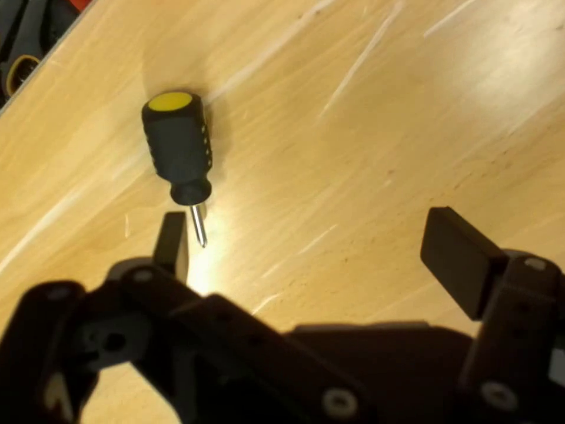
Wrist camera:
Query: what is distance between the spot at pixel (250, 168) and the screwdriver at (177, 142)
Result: 7.2 cm
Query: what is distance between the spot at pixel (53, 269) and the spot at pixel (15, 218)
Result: 5.2 cm
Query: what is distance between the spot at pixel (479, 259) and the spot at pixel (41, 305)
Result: 11.7 cm
